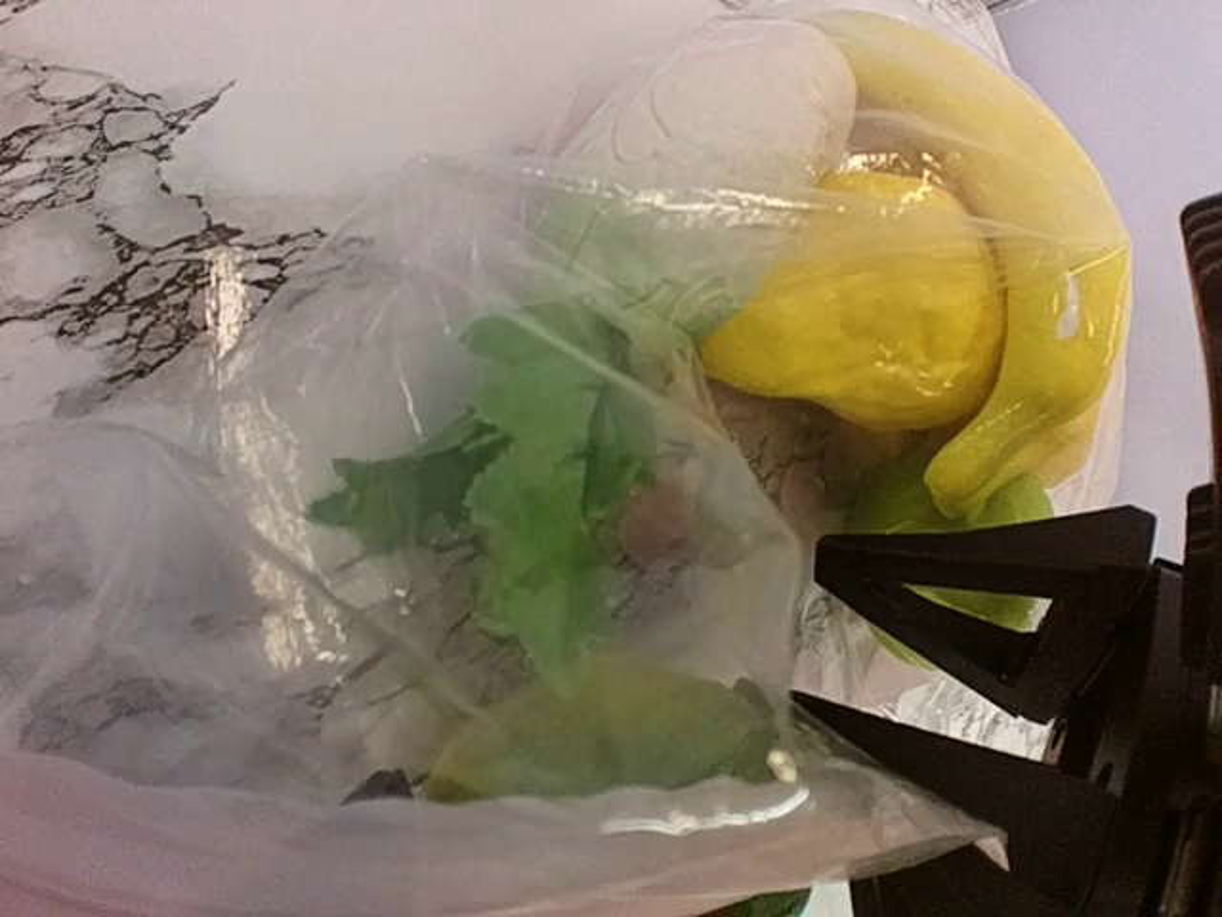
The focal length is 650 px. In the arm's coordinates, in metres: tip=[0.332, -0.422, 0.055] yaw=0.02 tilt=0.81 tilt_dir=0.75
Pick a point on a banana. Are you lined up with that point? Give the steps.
Banana: pixel (1060, 249)
Spot straight below the gripper: (510, 742)
Gap right in the image ≈ 0.093 m
Gap up in the image ≈ 0.104 m
Image right, in the arm's axes = (cos(yaw), sin(yaw)) = (cos(0.02), sin(0.02)) = (1.000, 0.020)
Image up, in the arm's axes = (-sin(yaw), cos(yaw)) = (-0.020, 1.000)
Move = gap right × image right + gap up × image up = 0.093 × (1.000, 0.020) + 0.104 × (-0.020, 1.000) = (0.091, 0.106) m
Goal = tip + move = (0.332, -0.422) + (0.091, 0.106) = (0.423, -0.316) m
Length of the move = √(0.091² + 0.106²) = 0.140 m
Lined up (within 0.02 m)? 0.140 ≥ 0.02, so no
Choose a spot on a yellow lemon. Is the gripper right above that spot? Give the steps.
Yellow lemon: pixel (869, 304)
Spot straight below the gripper: (510, 742)
Gap right in the image ≈ 0.070 m
Gap up in the image ≈ 0.094 m
Image right, in the arm's axes = (cos(yaw), sin(yaw)) = (cos(0.02), sin(0.02)) = (1.000, 0.020)
Image up, in the arm's axes = (-sin(yaw), cos(yaw)) = (-0.020, 1.000)
Move = gap right × image right + gap up × image up = 0.070 × (1.000, 0.020) + 0.094 × (-0.020, 1.000) = (0.068, 0.095) m
Goal = tip + move = (0.332, -0.422) + (0.068, 0.095) = (0.400, -0.327) m
Length of the move = √(0.068² + 0.095²) = 0.117 m
Lined up (within 0.02 m)? 0.117 ≥ 0.02, so no
